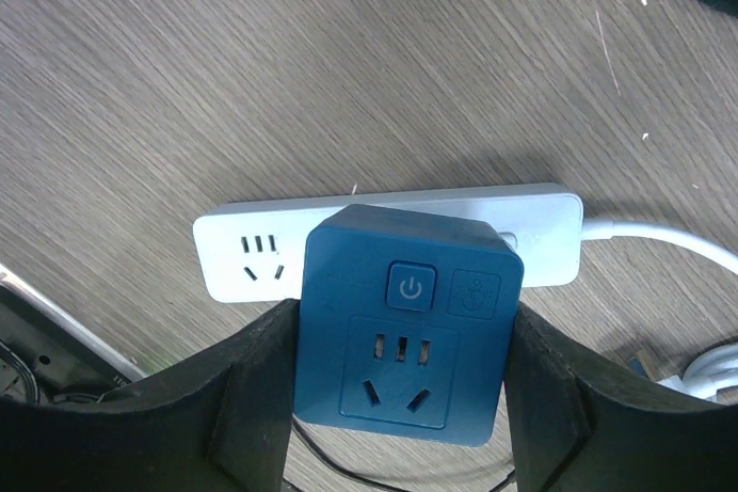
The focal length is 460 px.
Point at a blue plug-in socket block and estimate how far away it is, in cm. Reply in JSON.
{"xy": [413, 282], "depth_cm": 12.0}
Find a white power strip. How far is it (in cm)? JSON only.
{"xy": [250, 234], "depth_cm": 20.6}
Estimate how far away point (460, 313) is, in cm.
12.2
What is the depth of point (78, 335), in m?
0.262
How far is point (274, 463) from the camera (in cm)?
11.8
